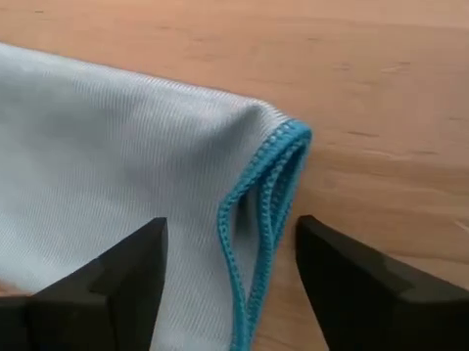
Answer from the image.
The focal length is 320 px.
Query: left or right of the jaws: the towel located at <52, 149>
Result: Left
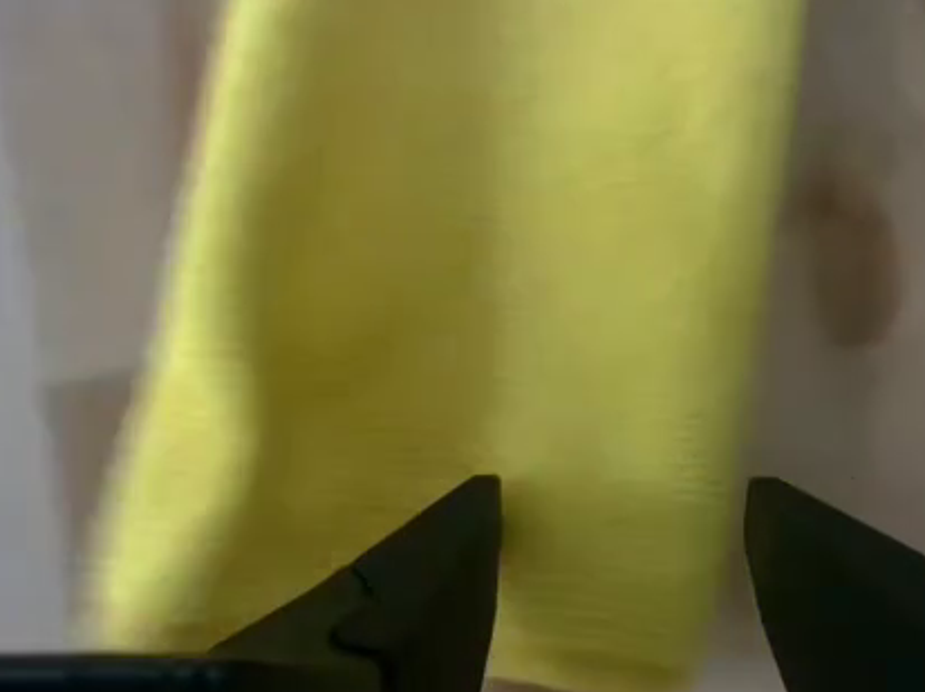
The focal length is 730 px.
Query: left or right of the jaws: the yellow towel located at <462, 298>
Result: Left
